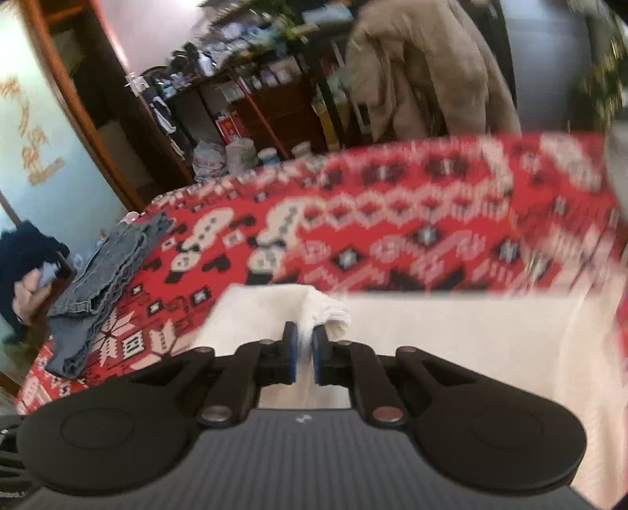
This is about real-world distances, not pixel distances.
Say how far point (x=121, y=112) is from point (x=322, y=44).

1.68 metres

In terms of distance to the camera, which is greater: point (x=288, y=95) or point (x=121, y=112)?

Point (x=121, y=112)

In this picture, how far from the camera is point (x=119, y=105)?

1.72 metres

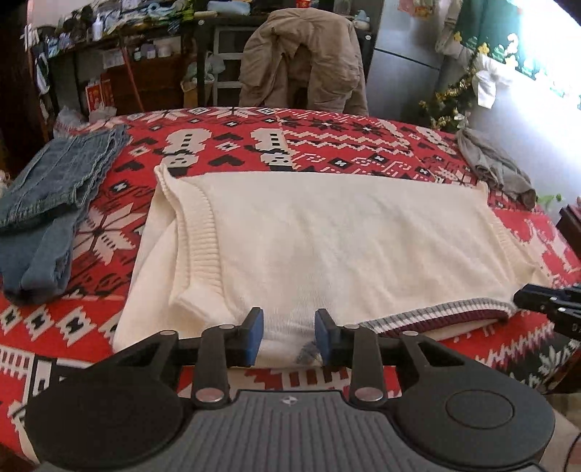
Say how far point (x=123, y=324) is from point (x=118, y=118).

0.46 metres

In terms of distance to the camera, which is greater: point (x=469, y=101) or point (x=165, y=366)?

Point (x=469, y=101)

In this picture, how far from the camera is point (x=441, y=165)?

0.40 metres

